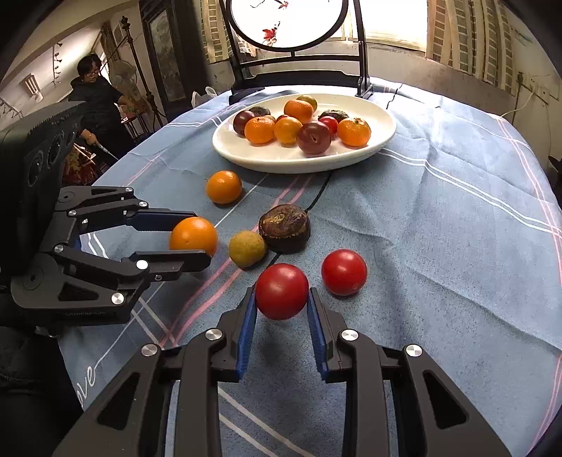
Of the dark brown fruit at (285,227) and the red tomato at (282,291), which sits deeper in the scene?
Farther: the dark brown fruit
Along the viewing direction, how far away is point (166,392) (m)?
The depth is 0.057 m.
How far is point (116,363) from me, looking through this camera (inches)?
4.5 in or so.
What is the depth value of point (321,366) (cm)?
7.0 cm.
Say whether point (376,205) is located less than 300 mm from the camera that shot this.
yes
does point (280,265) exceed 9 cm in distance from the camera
yes
